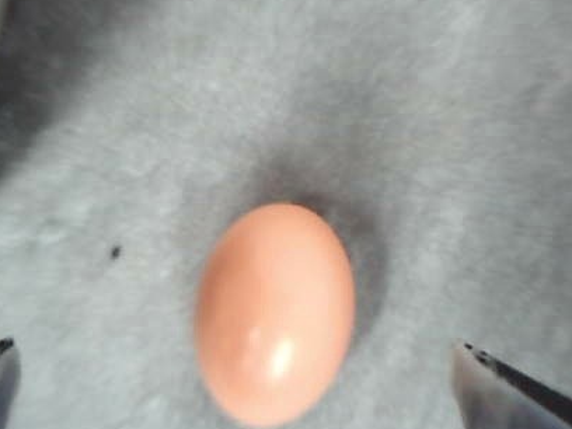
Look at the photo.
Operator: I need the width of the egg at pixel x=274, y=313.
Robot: roughly 4.1 cm
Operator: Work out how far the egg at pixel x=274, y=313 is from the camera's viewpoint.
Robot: roughly 15.5 cm
